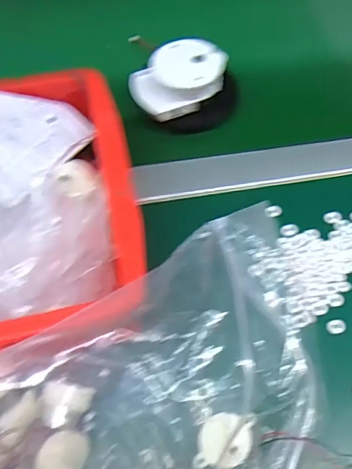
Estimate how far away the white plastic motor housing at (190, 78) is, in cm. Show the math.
Edge pixels: (127, 84), (237, 84)
Actual size: about 10.6 cm
Size in the image = 237 - 127 = 110 px
Focal length: about 460 px
Distance = focal length * actual size / size in the image = 460 * 10.6 / 110 = 44.3 cm
